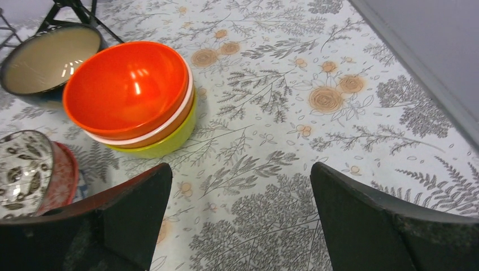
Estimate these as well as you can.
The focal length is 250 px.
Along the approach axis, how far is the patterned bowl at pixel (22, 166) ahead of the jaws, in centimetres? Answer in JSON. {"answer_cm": 5.3}
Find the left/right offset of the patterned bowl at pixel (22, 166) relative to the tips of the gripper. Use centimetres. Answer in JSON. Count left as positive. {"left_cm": 22.1}
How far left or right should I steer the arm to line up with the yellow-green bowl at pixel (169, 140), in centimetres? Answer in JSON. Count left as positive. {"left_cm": 6.8}
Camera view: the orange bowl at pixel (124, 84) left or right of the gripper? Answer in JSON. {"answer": "left"}
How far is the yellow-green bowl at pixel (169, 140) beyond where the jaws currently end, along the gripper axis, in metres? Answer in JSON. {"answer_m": 0.067}
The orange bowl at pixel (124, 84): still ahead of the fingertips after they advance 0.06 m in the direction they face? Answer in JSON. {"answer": true}
